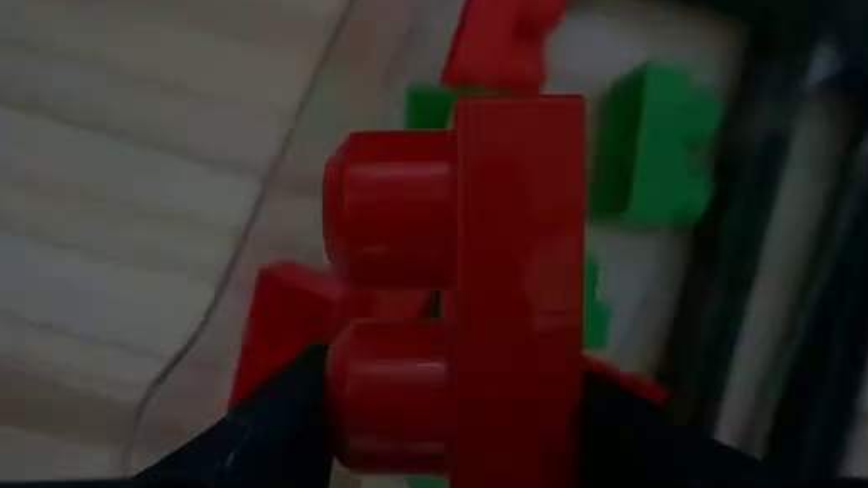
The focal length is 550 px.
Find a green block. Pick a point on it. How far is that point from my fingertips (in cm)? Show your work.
Where the fingertips would meet: pixel (434, 366), depth ≈ 10.9 cm
Green block: pixel (659, 115), depth ≈ 22.6 cm
Forward = object depth − fingertip depth = 22.6 − 10.9 = 11.7 cm
Right of the fingertips ≈ 10.4 cm
Down from the fingertips ≈ -8.3 cm
Straight-line distance = √(forward² + right² + down²) = √(11.7² + 10.4² + (-8.3)²) = 17.7 cm
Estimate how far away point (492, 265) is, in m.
0.08
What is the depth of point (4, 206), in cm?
25.5
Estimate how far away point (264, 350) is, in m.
0.19
